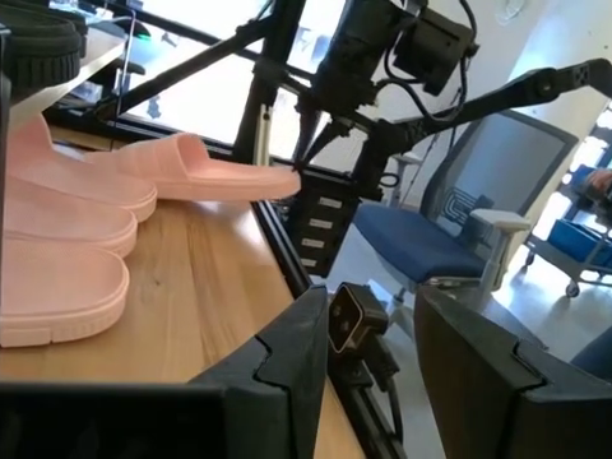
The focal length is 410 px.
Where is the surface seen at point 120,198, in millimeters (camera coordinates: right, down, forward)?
(-176, -30, 399)

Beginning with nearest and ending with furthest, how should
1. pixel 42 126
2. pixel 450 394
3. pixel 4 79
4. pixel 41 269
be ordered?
1. pixel 450 394
2. pixel 4 79
3. pixel 41 269
4. pixel 42 126

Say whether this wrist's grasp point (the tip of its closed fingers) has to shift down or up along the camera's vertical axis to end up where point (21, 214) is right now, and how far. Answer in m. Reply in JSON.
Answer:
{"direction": "up", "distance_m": 0.031}

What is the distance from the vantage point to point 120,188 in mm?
414

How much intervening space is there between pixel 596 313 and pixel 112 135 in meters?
3.57

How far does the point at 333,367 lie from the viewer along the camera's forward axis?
32.7 centimetres

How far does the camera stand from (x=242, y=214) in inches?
21.36

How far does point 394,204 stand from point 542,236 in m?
1.83

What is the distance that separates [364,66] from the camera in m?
0.46

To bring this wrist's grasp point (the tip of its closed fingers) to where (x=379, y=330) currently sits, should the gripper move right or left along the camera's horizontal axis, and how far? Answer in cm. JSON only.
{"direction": "right", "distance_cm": 4.1}

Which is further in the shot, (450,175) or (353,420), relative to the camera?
(450,175)

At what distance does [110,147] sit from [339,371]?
0.45 metres

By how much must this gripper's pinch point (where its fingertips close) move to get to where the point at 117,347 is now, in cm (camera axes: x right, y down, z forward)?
(-13.9, 5.8, 16.6)

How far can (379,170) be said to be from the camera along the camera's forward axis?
76.9 centimetres

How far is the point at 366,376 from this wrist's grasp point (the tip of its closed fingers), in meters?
0.23

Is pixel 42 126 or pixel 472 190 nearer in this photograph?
pixel 42 126

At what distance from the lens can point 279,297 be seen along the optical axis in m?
0.40

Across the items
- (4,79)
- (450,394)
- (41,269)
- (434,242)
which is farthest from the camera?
(434,242)

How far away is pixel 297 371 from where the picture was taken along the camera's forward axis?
0.216 ft

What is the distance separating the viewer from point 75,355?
259 mm

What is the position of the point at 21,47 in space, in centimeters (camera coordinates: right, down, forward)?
(-11.3, -7.2, 16.8)

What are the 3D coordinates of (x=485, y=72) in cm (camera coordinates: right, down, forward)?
(128.8, -113.2, 291.0)

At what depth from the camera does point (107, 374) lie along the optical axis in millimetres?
253

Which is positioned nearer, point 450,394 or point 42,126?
point 450,394

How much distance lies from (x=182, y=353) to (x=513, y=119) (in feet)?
5.38

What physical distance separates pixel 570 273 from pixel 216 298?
3223 millimetres

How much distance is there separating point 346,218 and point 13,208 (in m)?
0.54
